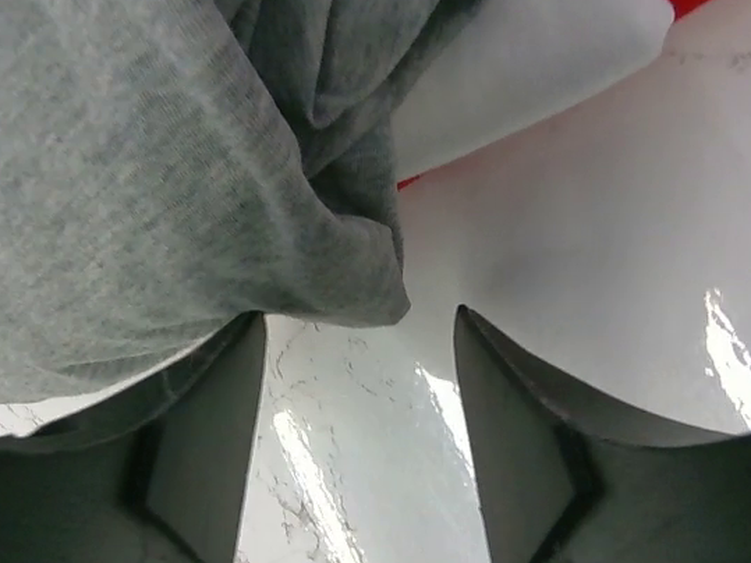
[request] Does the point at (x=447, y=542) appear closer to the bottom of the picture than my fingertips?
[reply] Yes.
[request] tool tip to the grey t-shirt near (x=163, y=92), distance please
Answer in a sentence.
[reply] The gap between the jaw tips and the grey t-shirt near (x=163, y=92) is about 8.3 cm.
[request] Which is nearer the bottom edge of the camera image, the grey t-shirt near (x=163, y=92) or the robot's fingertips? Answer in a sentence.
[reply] The robot's fingertips are nearer the bottom of the camera image than the grey t-shirt near (x=163, y=92).
